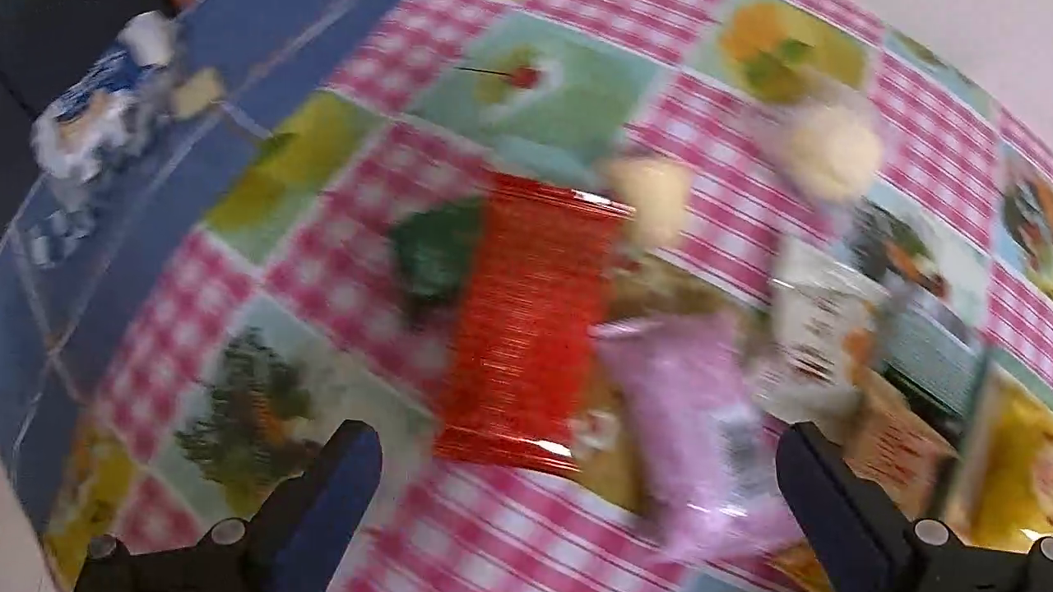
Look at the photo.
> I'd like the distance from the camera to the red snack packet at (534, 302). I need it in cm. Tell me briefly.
In camera coordinates, the red snack packet at (534, 302) has a depth of 20.1 centimetres.
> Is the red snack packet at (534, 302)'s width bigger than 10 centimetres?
No.
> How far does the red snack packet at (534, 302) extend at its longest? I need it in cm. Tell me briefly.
The estimate for the length of the red snack packet at (534, 302) is 11.5 centimetres.
